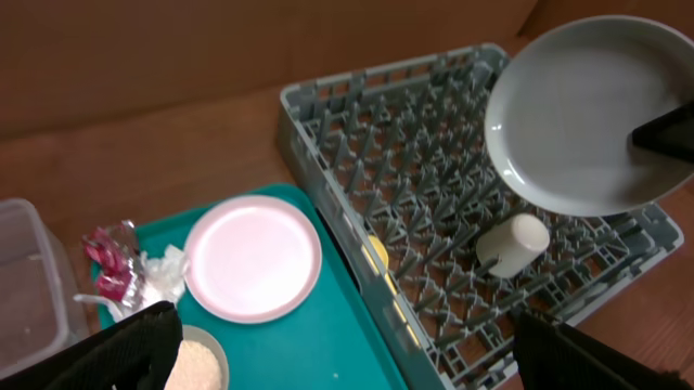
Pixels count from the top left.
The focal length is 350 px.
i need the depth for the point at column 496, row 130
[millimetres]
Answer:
404 millimetres
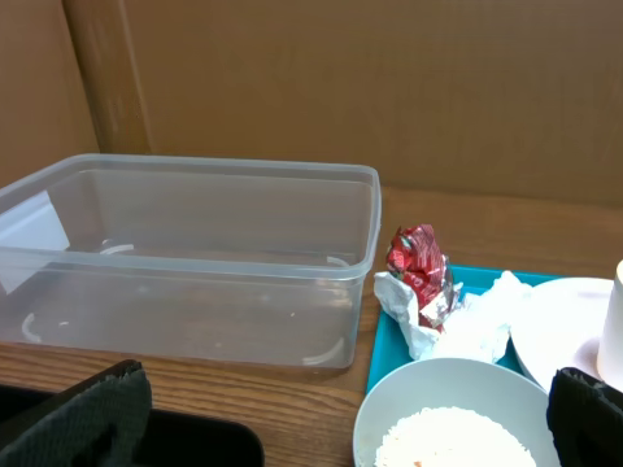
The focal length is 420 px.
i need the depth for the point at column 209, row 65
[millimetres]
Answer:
617 millimetres
